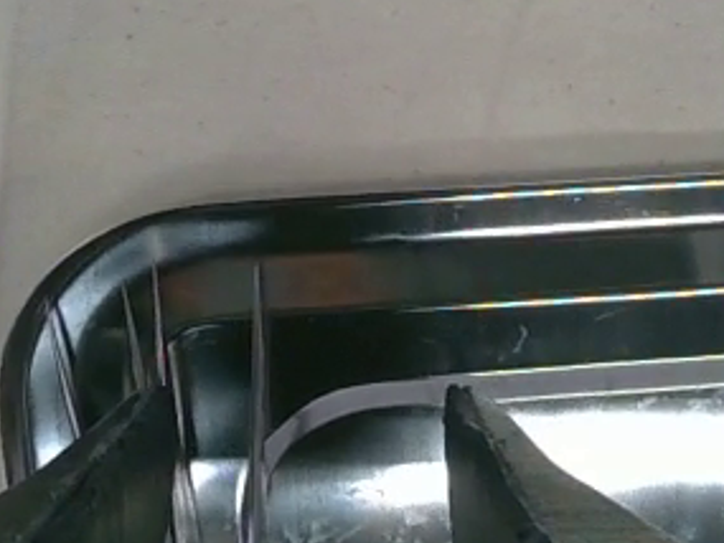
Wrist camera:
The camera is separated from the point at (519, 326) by 0.17m.
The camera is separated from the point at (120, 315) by 0.17m.
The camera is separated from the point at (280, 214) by 0.16m.
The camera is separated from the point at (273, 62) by 0.16m.
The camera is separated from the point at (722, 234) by 0.17m.
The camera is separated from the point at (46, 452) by 0.17m.
